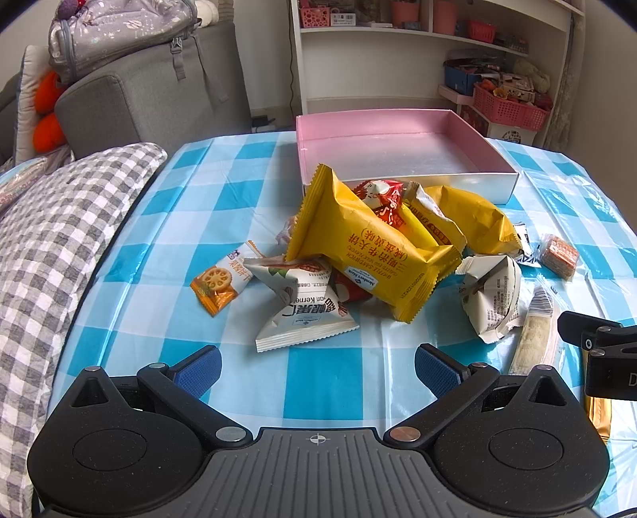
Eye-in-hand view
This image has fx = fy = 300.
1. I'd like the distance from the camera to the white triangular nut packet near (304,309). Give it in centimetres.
20.4 cm
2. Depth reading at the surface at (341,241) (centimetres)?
19.5 cm
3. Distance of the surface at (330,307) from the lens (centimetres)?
21.4 cm
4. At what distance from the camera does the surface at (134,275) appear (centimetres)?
28.0 cm
